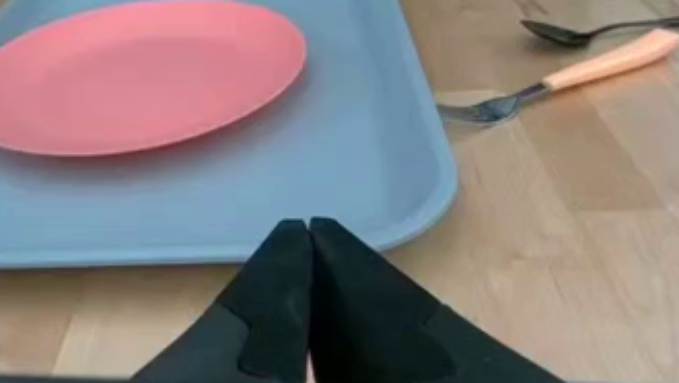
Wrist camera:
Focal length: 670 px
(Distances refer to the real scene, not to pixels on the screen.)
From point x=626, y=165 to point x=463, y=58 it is one hundred fifty-three millimetres.
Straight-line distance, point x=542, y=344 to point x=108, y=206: two hundred twenty-five millimetres.
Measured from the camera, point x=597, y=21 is five hundred forty-four millimetres away.
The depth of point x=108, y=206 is three hundred fifty-seven millimetres.
